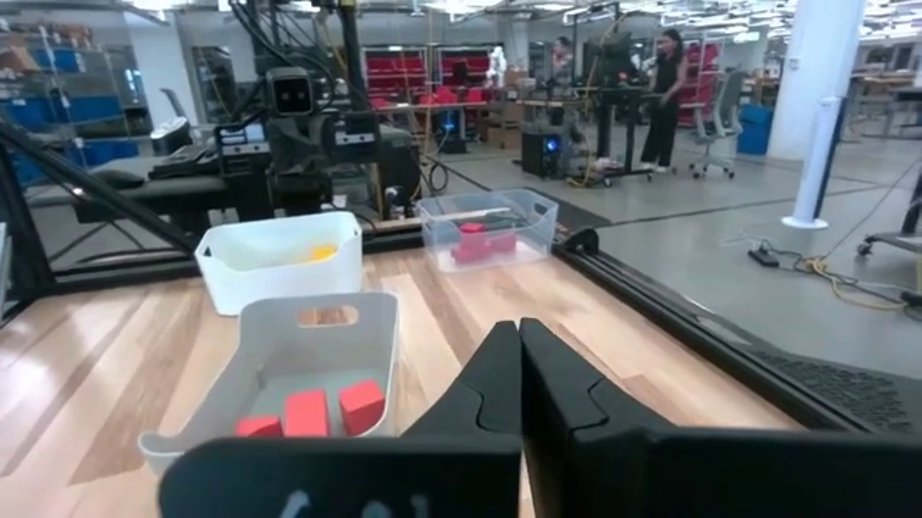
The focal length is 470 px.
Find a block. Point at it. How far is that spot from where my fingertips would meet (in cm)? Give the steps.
Where the fingertips would meet: pixel (512, 340), depth: about 10.9 cm
Block: pixel (306, 403), depth: about 35.2 cm
Forward = object depth - fingertip depth = 35.2 - 10.9 = 24.3 cm
Right of the fingertips: about -13.2 cm
Down from the fingertips: about 8.9 cm
Distance = sqrt(forward^2 + right^2 + down^2) = sqrt(24.3^2 + (-13.2)^2 + 8.9^2) = 29.1 cm
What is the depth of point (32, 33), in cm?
397.0
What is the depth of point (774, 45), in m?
4.697
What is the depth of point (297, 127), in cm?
52.8
